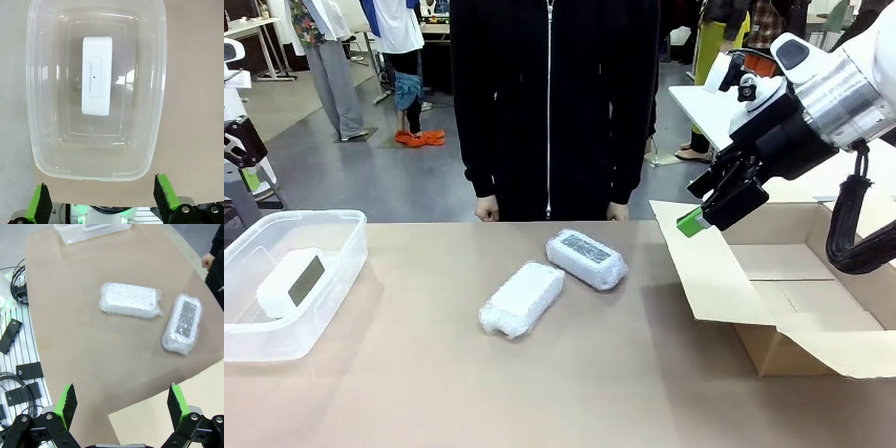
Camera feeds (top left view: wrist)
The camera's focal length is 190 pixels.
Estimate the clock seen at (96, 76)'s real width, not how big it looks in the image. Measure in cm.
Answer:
4.8 cm
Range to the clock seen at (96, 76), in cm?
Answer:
30.7 cm
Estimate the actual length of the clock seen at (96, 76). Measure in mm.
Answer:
134 mm
